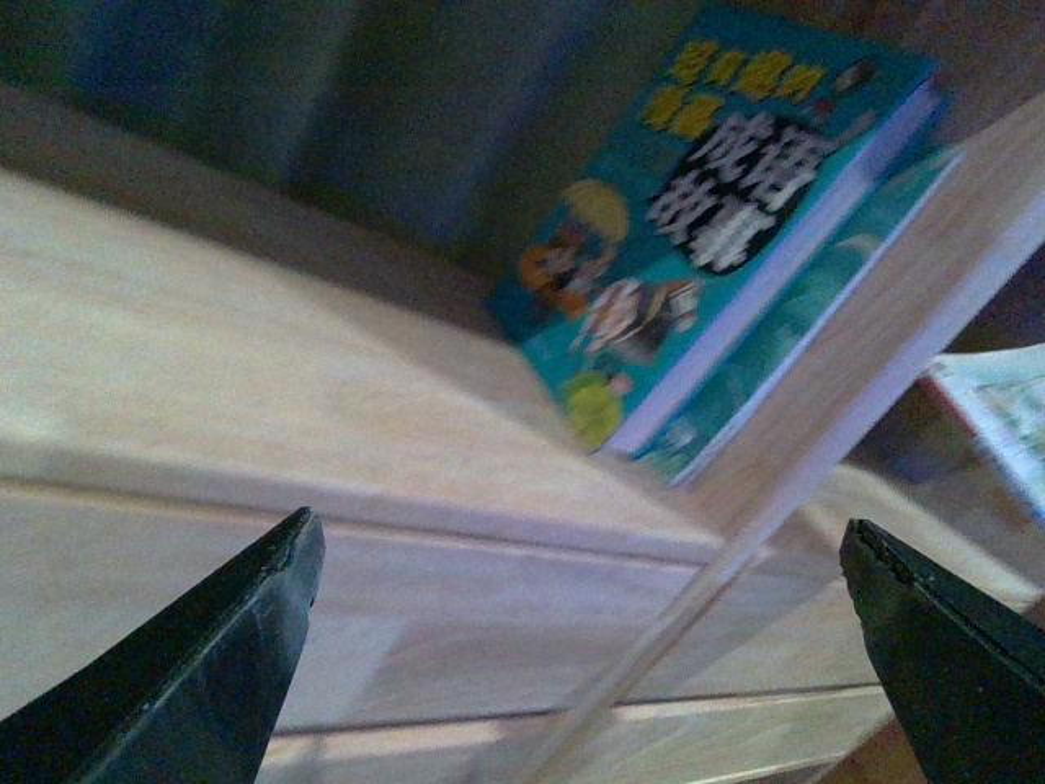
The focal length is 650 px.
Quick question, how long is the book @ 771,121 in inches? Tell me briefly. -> Maybe 8.5 inches.
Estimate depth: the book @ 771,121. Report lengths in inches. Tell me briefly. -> Around 12.1 inches.
